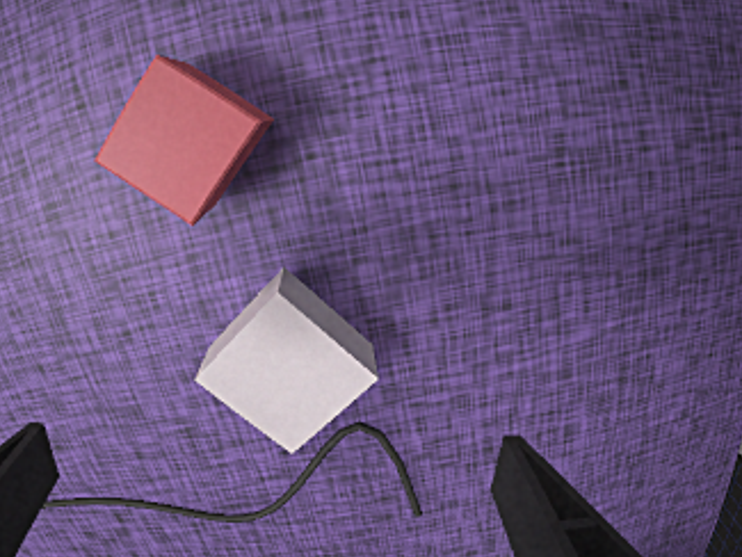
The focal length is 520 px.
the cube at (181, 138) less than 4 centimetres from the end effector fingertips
No
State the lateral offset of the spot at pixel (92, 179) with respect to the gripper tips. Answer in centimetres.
My estimate is 7.1 centimetres left.
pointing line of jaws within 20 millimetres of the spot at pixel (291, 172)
No
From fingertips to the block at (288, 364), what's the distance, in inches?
Close to 2.8 inches.
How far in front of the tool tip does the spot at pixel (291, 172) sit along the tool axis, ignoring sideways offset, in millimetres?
Roughly 95 millimetres.
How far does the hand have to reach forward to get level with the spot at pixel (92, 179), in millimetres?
95 millimetres forward.
